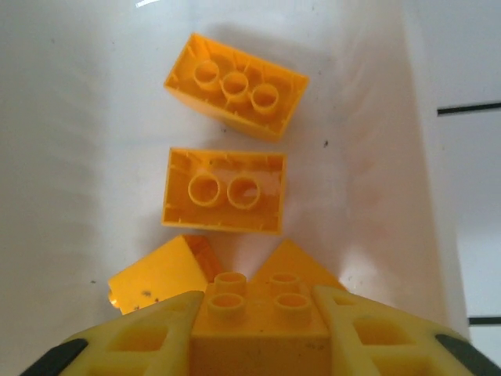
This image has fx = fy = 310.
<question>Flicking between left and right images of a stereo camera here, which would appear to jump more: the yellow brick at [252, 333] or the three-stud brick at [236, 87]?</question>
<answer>The yellow brick</answer>
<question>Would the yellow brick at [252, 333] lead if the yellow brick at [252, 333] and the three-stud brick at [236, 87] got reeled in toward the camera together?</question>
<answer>Yes</answer>
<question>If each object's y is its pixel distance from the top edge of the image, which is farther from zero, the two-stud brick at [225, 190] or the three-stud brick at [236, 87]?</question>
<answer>The two-stud brick</answer>
